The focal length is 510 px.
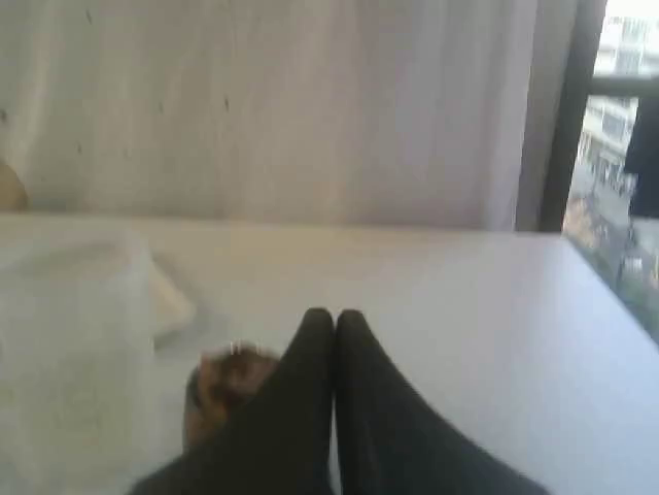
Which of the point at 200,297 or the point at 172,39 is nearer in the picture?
the point at 200,297

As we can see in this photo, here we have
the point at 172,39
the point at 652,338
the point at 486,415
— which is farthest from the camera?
the point at 172,39

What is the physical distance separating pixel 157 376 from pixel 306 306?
19.5 cm

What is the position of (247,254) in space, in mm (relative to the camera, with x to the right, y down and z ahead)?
(-114, 43, 716)

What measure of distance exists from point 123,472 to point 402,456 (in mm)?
363

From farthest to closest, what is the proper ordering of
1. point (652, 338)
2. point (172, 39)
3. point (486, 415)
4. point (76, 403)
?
point (172, 39)
point (652, 338)
point (486, 415)
point (76, 403)

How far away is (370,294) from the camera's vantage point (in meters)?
0.605

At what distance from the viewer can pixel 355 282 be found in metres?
0.634

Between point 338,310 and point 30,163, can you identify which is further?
point 30,163

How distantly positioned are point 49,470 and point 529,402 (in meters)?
0.367

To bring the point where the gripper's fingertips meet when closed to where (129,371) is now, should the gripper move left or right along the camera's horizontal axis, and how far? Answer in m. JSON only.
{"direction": "left", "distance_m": 0.140}

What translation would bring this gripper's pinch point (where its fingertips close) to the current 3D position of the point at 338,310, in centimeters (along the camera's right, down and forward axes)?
(1.0, 6.4, 44.9)

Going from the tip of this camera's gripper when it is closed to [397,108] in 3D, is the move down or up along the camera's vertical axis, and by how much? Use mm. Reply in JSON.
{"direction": "up", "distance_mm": 192}

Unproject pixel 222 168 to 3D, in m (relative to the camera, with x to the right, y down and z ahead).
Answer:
(-0.156, -0.081, 0.749)

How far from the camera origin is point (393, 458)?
0.063 meters

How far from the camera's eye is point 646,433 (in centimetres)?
39.2

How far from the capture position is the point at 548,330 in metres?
0.532

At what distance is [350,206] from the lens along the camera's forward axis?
2.470ft

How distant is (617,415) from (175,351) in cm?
39.1

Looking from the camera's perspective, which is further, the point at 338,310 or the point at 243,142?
the point at 243,142

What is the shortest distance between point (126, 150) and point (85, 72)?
11.7cm

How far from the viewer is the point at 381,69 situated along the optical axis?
2.261 feet

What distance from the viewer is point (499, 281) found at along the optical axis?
2.098 feet

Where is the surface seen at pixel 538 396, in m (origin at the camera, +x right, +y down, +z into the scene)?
(0.178, 0.146, 0.434)

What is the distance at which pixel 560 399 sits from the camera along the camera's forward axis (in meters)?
0.430

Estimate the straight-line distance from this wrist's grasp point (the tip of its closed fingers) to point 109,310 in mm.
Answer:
289

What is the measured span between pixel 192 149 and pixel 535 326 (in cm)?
51.4
